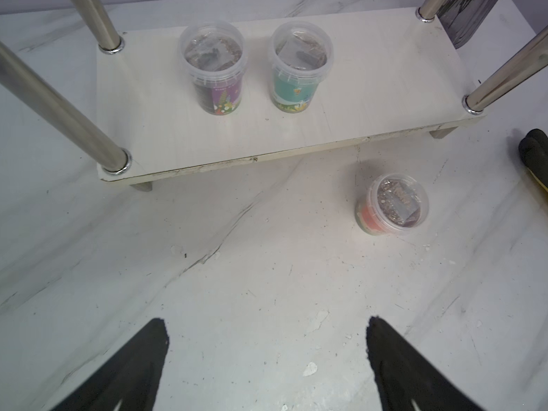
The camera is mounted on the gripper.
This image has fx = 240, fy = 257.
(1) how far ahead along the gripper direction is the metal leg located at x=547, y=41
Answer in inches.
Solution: 8.5 in
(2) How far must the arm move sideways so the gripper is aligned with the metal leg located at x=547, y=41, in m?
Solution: right: 0.279 m
